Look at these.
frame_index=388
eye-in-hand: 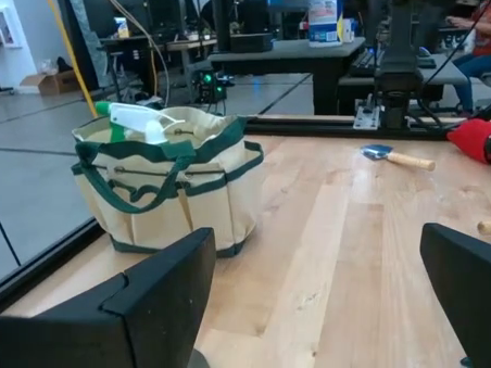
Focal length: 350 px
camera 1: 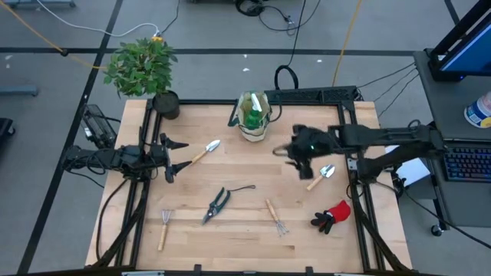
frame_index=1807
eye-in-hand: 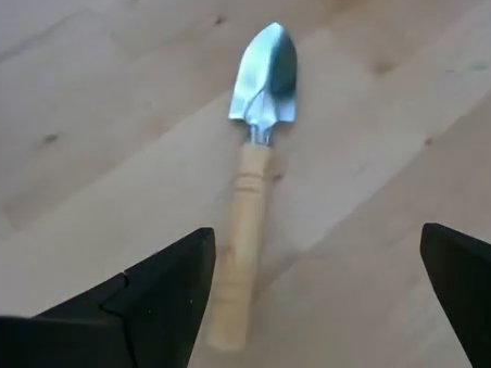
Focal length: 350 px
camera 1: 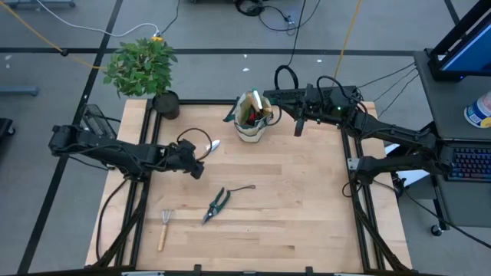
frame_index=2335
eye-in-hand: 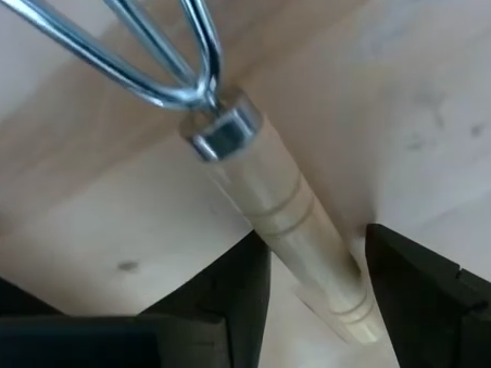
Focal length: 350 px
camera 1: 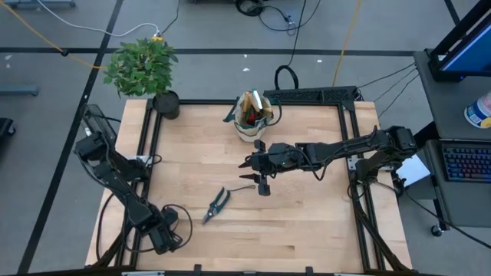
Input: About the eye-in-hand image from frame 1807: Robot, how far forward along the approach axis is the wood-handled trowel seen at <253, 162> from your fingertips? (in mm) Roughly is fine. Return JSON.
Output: {"value_mm": 76}
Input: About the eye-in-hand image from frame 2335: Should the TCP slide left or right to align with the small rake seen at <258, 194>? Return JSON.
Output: {"value": "left"}
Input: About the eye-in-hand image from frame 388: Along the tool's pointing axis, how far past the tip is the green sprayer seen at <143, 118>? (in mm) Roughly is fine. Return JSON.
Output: {"value_mm": 255}
